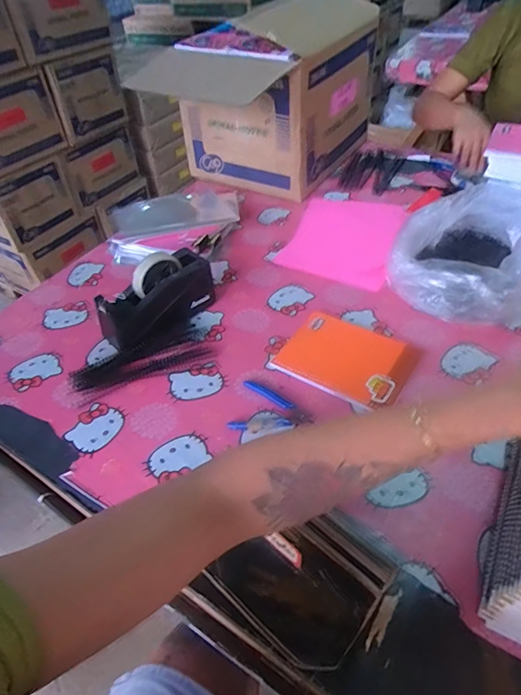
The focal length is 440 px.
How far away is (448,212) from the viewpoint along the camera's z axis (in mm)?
829

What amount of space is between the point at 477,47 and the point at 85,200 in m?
1.738

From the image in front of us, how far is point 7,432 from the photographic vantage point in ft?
2.130

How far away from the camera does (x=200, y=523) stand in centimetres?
31.0

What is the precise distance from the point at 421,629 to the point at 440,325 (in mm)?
470

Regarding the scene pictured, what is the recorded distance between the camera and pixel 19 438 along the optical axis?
63.5 centimetres

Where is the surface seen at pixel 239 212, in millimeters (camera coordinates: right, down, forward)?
(-51, -325, 1079)

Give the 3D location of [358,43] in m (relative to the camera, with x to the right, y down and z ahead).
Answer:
(0.232, -0.721, 1.076)

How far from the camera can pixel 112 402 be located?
0.679 metres

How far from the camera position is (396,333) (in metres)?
0.762

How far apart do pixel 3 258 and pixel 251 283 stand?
5.845 ft

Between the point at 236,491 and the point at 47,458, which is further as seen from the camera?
the point at 47,458

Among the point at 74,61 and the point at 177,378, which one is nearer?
the point at 177,378

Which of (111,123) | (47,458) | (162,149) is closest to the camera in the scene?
(47,458)

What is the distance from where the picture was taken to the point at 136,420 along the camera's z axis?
65.4cm

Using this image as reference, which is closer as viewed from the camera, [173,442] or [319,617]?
[319,617]

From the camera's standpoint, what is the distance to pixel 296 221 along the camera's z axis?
1.055 meters

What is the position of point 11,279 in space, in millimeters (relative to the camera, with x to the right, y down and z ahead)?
(-1255, -341, 2217)

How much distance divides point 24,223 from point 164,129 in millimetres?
949

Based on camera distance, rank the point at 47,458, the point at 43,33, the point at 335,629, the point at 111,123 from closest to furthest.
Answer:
the point at 335,629, the point at 47,458, the point at 43,33, the point at 111,123

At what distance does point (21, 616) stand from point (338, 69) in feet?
3.818

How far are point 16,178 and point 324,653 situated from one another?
2009 mm

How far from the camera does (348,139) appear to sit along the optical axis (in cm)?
122.1
